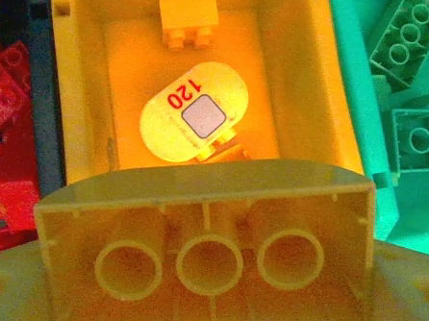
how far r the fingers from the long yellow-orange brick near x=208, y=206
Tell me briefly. The Euclidean distance from the gripper fingertips to the long yellow-orange brick near x=208, y=206 is 2.9cm.
